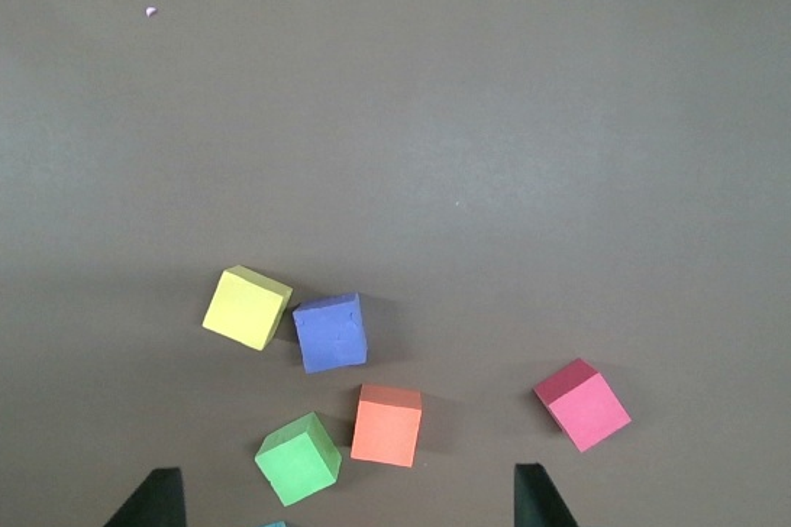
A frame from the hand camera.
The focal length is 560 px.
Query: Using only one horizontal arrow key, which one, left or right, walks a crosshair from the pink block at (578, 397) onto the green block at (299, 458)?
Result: left
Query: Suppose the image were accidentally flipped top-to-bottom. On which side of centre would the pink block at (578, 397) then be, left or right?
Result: right
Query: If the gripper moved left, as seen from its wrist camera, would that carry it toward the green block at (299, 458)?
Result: yes
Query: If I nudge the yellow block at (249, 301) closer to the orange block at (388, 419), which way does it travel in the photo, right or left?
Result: right
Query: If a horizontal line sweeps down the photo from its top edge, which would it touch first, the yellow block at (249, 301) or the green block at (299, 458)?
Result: the yellow block
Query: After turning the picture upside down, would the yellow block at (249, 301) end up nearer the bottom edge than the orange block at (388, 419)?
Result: yes
